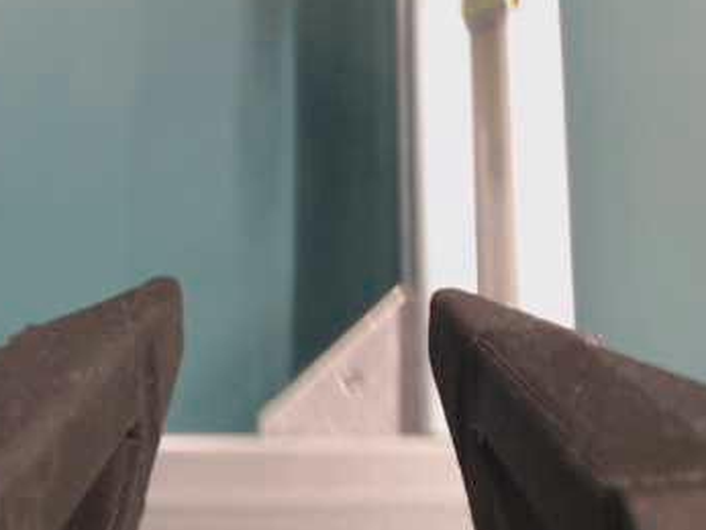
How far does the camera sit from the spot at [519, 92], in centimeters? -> 26.0
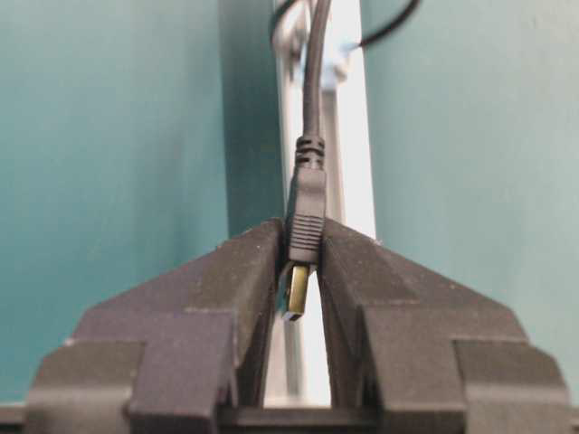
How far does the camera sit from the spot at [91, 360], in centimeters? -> 7.0
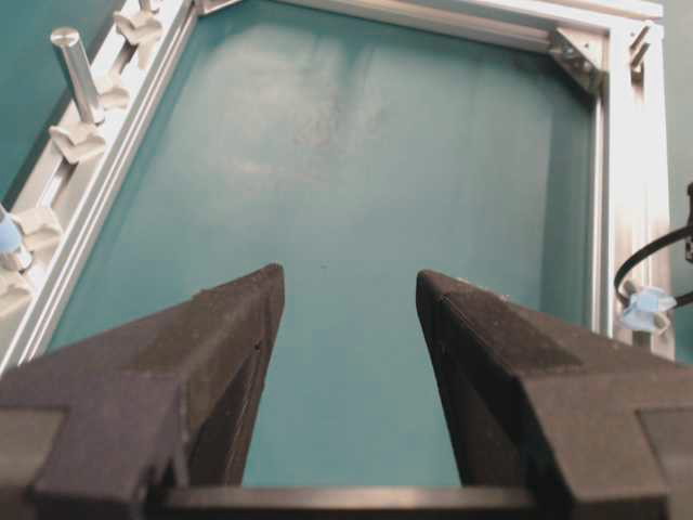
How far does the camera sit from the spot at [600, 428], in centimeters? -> 6.8
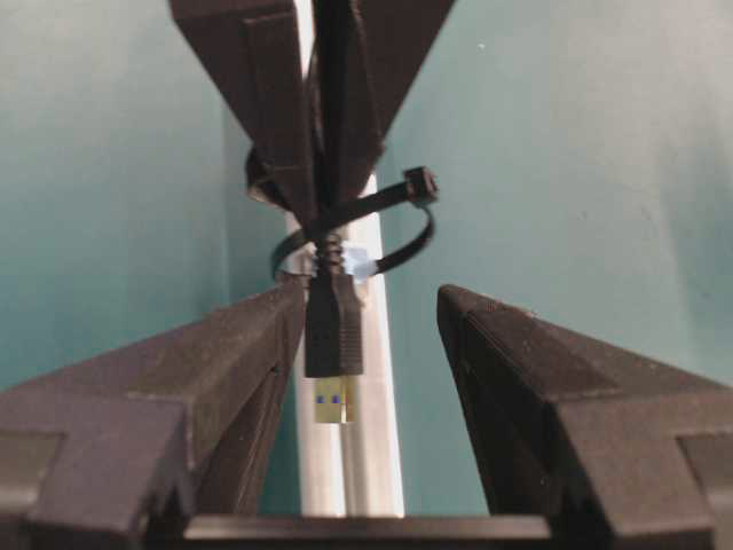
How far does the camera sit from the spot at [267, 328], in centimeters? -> 11.6
